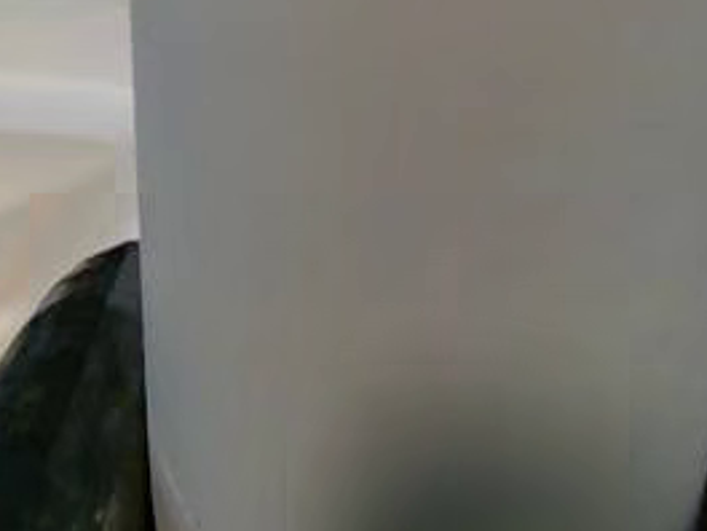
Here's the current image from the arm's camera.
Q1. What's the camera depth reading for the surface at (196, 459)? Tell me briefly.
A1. That's 6.1cm.

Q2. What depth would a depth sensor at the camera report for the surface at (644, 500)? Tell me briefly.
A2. Roughly 6.1cm.

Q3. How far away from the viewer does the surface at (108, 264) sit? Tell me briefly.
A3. 7.8cm, roughly.

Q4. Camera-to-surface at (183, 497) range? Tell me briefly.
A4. Looks like 6.3cm.

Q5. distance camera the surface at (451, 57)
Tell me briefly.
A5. The surface at (451, 57) sits about 5.1cm away.

